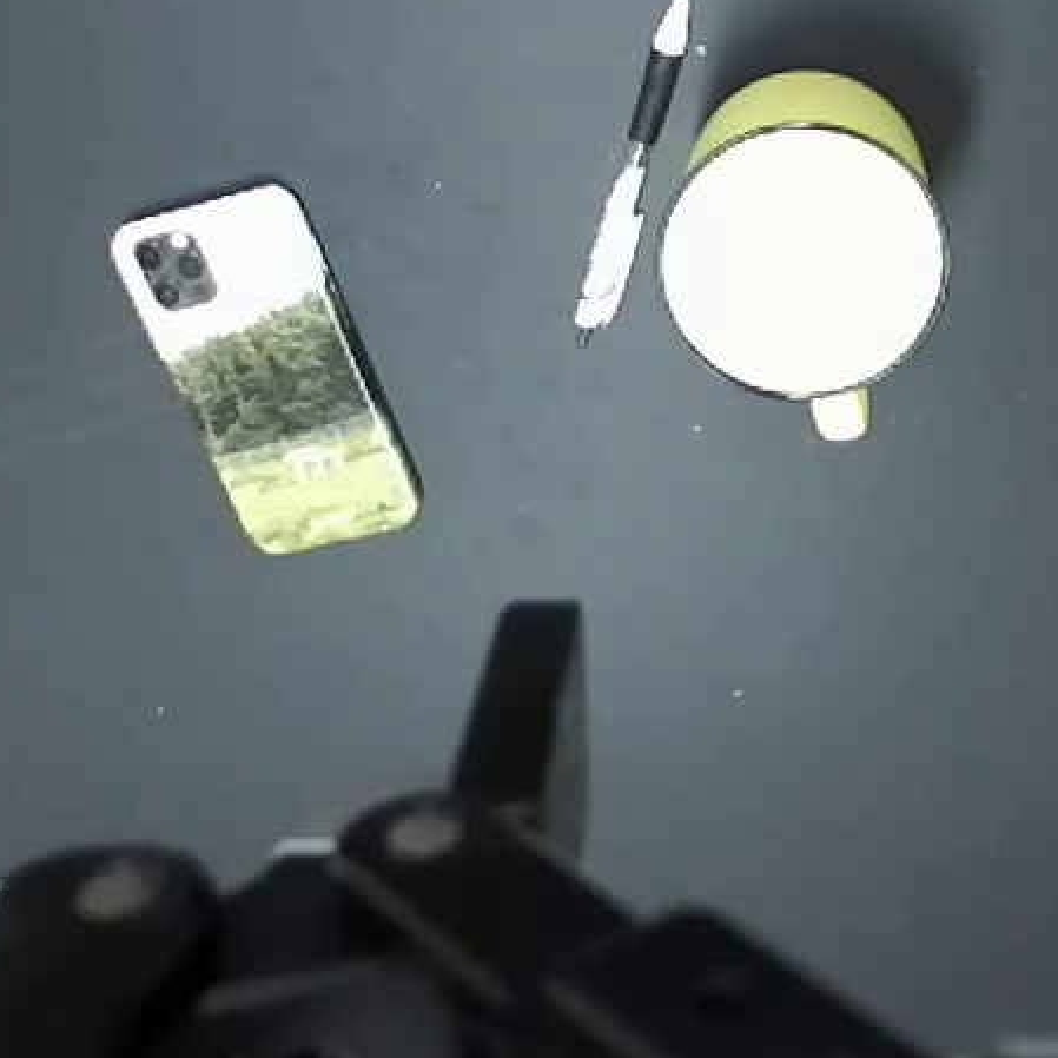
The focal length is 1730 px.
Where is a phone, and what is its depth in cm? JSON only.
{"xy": [269, 371], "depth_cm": 68.3}
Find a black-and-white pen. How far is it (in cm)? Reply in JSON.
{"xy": [611, 229], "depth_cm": 65.0}
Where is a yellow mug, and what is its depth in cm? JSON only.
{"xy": [804, 262], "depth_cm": 55.7}
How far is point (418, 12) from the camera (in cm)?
61.6
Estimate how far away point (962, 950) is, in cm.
82.1
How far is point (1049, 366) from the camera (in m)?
0.671
